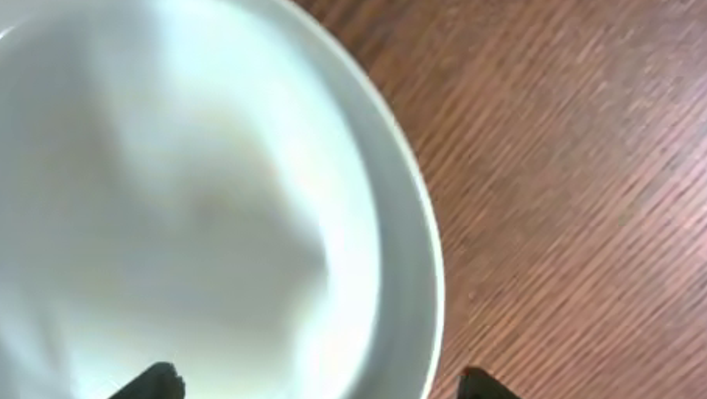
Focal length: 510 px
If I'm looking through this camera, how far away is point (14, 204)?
Estimated at 0.157m.
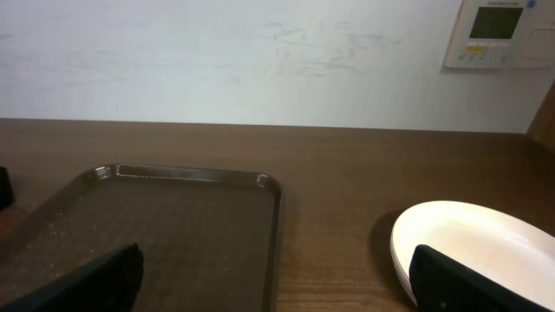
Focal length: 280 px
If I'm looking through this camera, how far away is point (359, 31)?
Estimated at 0.547m.
